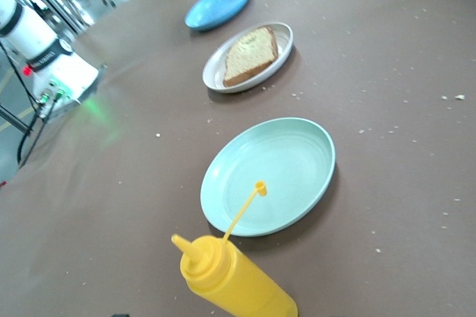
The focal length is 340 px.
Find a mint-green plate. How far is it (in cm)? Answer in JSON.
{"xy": [287, 153], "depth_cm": 48.9}
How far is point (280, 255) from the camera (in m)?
0.405
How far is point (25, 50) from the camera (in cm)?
94.4
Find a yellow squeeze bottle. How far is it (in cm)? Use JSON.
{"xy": [217, 271], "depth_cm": 24.4}
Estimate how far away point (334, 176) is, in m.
0.436
